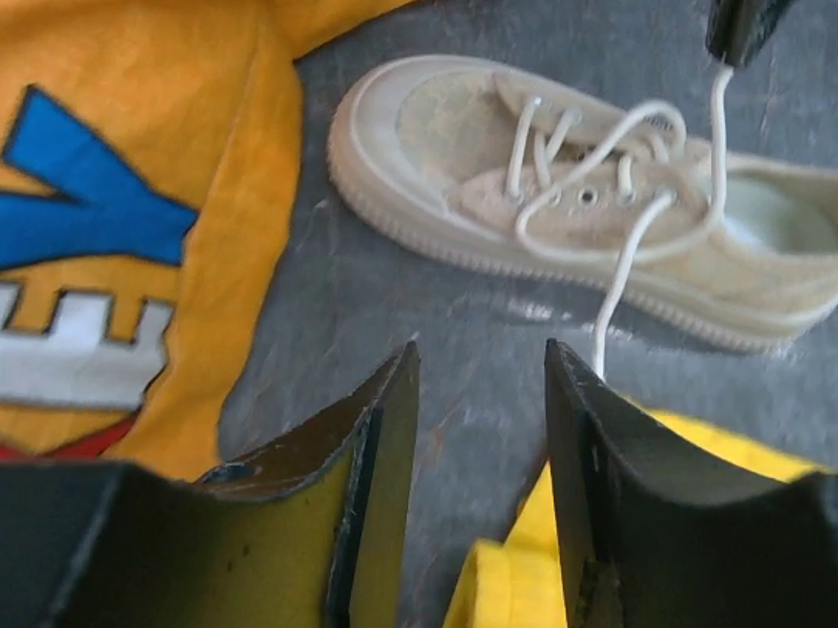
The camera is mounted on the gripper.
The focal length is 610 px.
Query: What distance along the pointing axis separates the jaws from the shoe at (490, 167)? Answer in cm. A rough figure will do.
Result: 14 centimetres along the approach axis.
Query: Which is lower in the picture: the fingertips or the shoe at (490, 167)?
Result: In the picture, the fingertips appear lower than the shoe at (490, 167).
